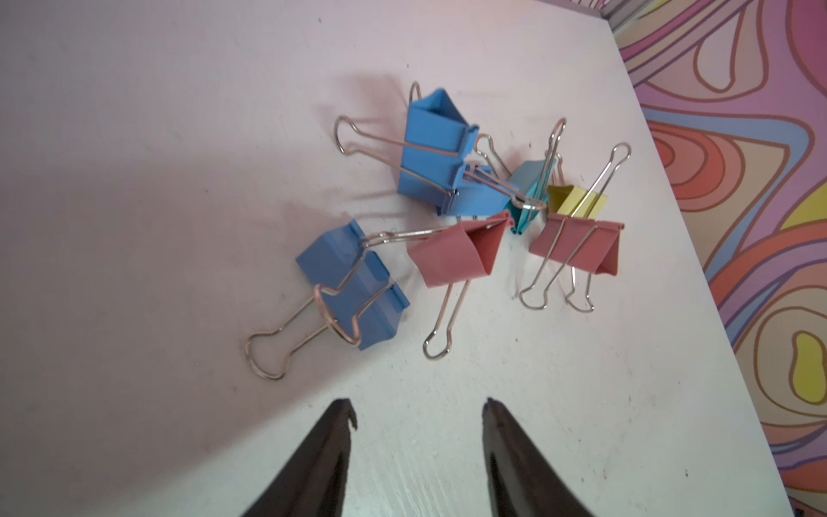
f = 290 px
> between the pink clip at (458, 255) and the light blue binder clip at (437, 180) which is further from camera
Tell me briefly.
The light blue binder clip, it's more distant.
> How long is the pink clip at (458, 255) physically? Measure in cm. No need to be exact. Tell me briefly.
Maybe 4cm.
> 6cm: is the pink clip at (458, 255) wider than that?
No.
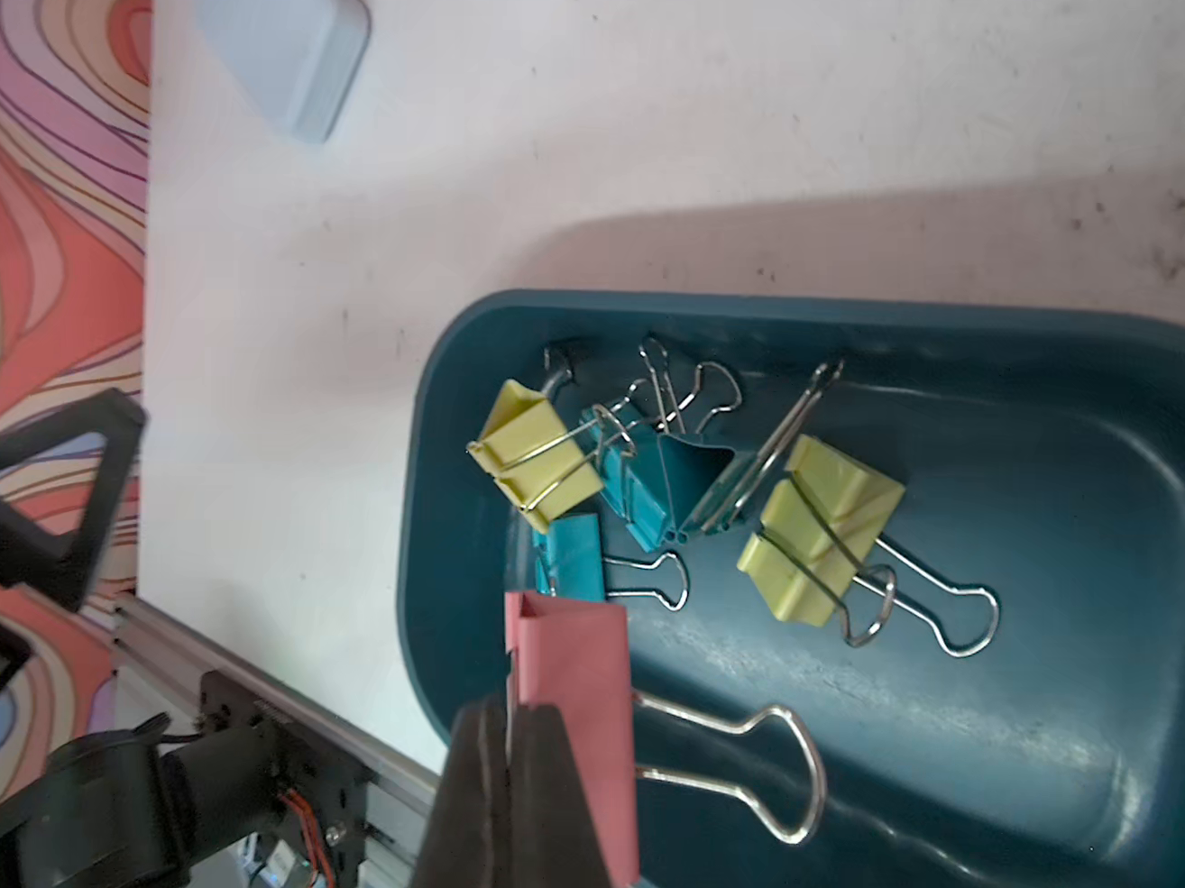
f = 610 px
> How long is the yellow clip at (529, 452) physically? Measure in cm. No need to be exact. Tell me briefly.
Maybe 5cm.
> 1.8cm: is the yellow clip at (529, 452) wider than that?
Yes.
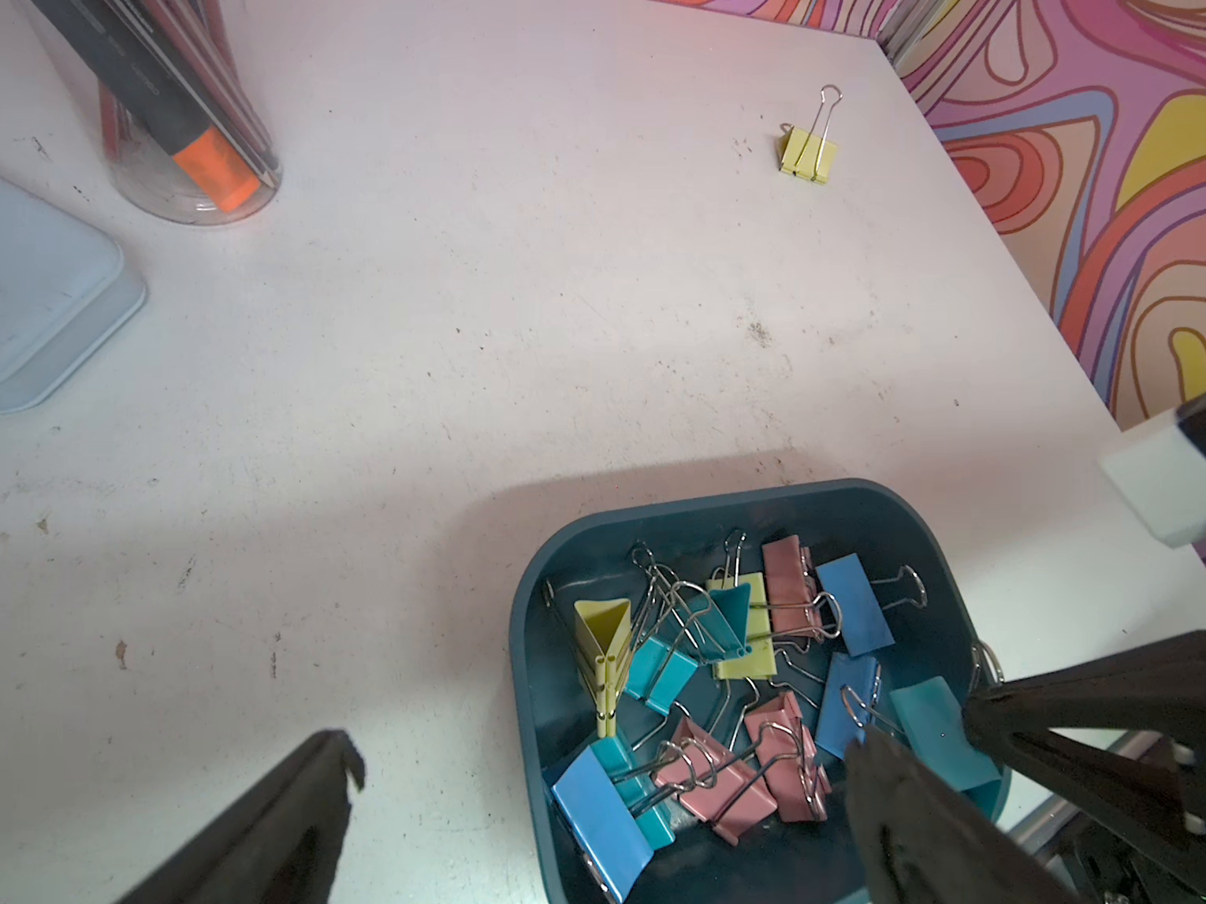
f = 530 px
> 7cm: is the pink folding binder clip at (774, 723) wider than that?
No.
